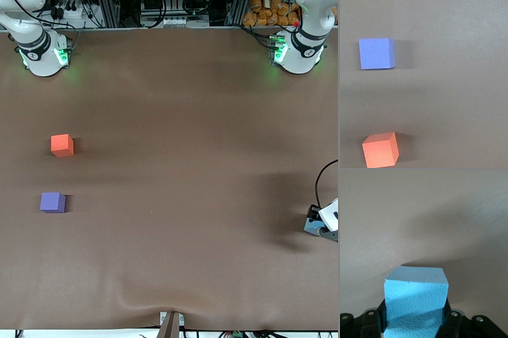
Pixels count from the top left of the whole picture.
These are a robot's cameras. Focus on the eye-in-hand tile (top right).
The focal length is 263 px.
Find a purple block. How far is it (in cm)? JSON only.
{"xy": [377, 53], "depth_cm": 52.3}
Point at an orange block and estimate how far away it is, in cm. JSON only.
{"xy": [381, 150], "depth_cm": 57.1}
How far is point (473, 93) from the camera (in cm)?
59.6
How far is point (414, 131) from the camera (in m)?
0.620
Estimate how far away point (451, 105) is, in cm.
60.4
